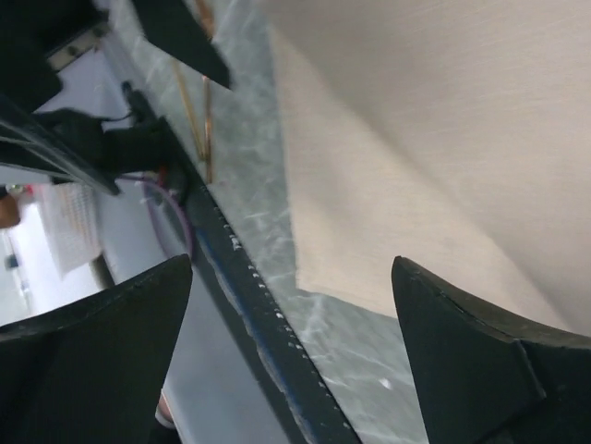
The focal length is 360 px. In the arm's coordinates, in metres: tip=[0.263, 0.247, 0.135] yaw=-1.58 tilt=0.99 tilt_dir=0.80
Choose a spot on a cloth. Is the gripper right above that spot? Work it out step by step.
Cloth: at (436, 117)
Going straight down, the gripper lands at: (438, 216)
Gap right in the picture: about -0.007 m
Gap up in the picture: about 0.059 m
Picture right, in the arm's axes = (cos(yaw), sin(yaw)) = (cos(-1.58), sin(-1.58)) = (-0.009, -1.000)
Picture up, in the arm's axes = (-sin(yaw), cos(yaw)) = (1.000, -0.009)
Move = gap right * picture right + gap up * picture up = -0.007 * (-0.009, -1.000) + 0.059 * (1.000, -0.009) = (0.059, 0.006) m
Target = tip + move = (0.263, 0.247) + (0.059, 0.006) = (0.322, 0.253) m
Length of the move = sqrt(0.059^2 + 0.006^2) = 0.059 m
Lined up (within 0.02 m)? 0.059 >= 0.02, so no
